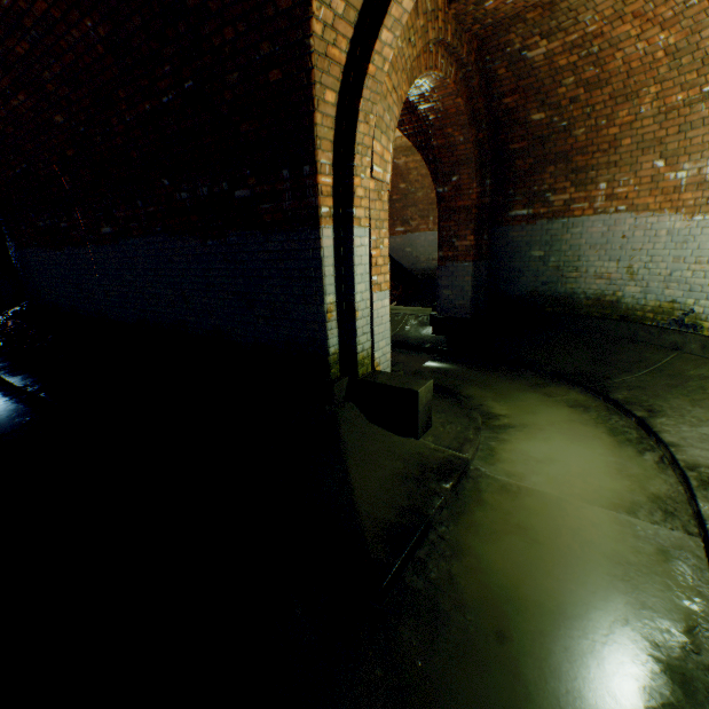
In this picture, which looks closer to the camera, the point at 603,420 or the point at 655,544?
the point at 655,544

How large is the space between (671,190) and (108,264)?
8650mm

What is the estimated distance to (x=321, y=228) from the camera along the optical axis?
138 inches

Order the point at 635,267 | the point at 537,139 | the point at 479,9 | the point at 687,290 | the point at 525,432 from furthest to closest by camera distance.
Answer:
the point at 537,139, the point at 635,267, the point at 687,290, the point at 479,9, the point at 525,432

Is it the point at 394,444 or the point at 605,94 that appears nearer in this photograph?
the point at 394,444

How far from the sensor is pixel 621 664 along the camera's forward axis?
1887 millimetres

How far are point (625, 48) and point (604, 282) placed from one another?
312 centimetres

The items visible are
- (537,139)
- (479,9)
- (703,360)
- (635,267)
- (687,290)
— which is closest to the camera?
(479,9)

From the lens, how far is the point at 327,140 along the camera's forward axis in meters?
3.31

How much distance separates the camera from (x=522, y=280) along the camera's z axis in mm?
7146

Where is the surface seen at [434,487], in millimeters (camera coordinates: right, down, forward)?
(671, 1120, 3089)

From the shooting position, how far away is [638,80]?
4.88 meters

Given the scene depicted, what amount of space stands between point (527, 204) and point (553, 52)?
2.20 m

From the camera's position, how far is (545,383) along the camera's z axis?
5.47 m

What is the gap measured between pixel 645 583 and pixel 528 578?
70 centimetres

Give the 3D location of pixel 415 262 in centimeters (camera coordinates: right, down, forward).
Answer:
(224, -341, 1371)

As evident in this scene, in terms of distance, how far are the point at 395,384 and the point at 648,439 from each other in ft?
9.01

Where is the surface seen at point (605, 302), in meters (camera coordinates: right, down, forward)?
(4.19, -0.86, 6.19)

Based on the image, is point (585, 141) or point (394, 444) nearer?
point (394, 444)

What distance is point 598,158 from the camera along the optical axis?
5.75m

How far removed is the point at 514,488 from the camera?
323 centimetres

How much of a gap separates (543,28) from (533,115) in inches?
49.3

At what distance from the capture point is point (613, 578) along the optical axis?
235cm
